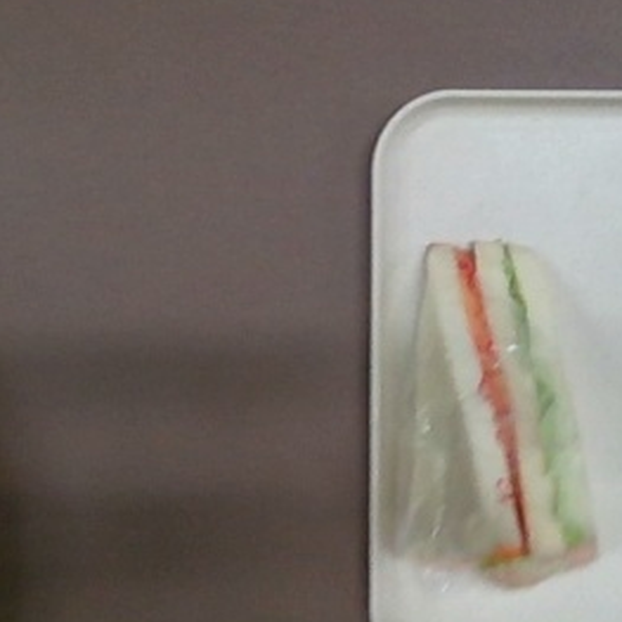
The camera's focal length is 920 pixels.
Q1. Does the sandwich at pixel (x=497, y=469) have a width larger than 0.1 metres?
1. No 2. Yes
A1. 1. No

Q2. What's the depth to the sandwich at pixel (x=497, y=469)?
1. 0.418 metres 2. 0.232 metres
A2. 1. 0.418 metres

